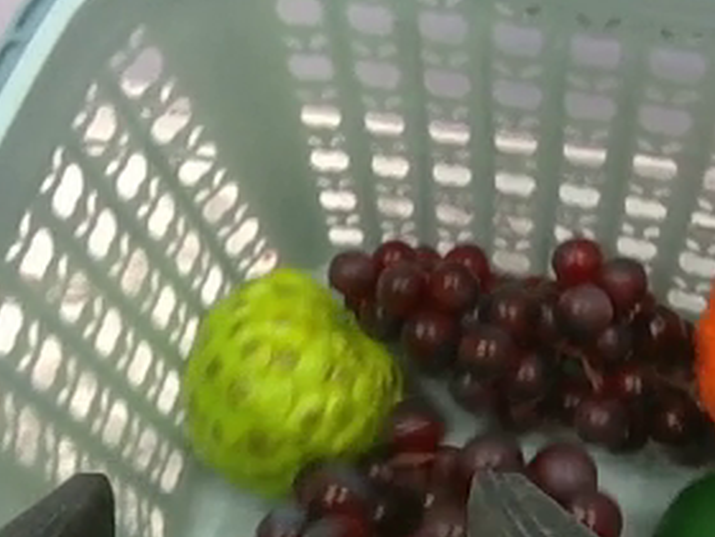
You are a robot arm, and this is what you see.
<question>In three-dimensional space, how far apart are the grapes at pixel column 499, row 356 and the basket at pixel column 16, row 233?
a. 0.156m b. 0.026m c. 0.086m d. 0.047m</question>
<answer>a</answer>
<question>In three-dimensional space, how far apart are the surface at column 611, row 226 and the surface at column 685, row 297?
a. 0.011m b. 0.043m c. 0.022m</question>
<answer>b</answer>
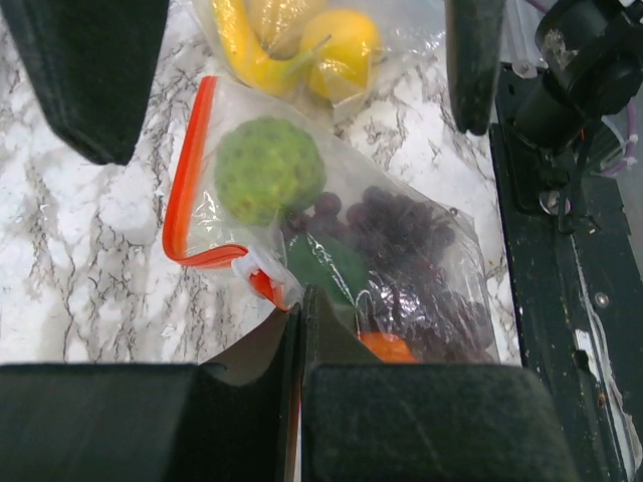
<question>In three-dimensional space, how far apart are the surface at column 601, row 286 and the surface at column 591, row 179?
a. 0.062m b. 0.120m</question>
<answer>b</answer>
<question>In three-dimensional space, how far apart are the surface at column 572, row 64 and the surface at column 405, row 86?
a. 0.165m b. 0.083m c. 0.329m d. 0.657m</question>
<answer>a</answer>
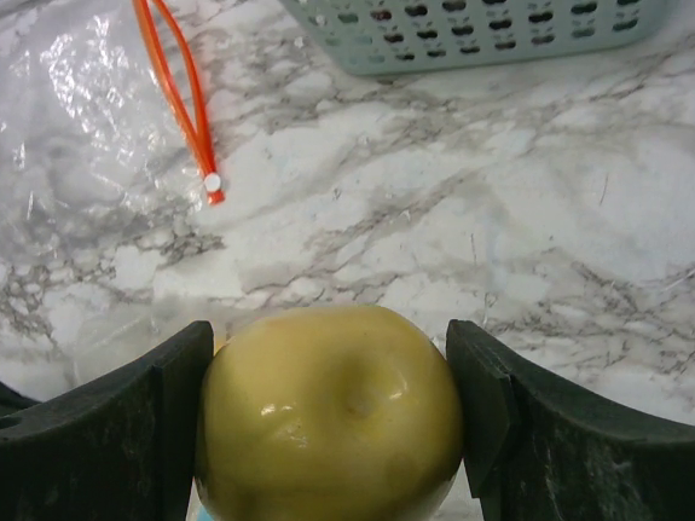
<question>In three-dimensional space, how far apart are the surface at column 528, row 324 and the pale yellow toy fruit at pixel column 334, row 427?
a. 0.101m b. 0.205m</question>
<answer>b</answer>
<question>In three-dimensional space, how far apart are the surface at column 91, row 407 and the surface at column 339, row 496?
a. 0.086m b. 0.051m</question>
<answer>b</answer>
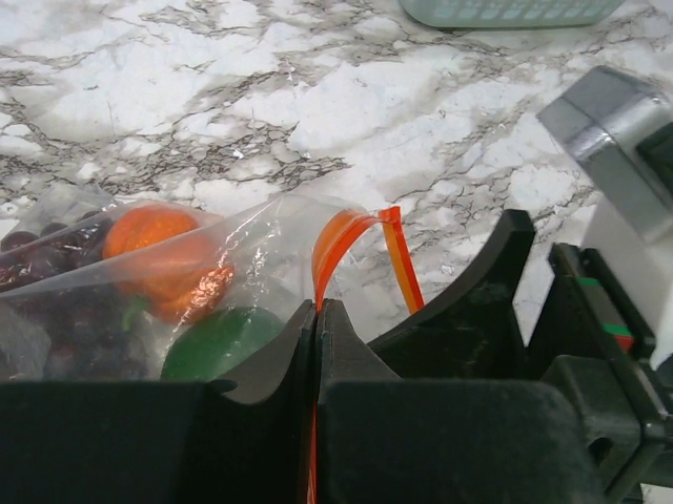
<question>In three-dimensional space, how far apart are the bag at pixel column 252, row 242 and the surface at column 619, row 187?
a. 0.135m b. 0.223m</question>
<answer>b</answer>
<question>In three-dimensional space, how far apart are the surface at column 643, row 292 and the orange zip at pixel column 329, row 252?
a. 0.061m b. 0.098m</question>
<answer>b</answer>
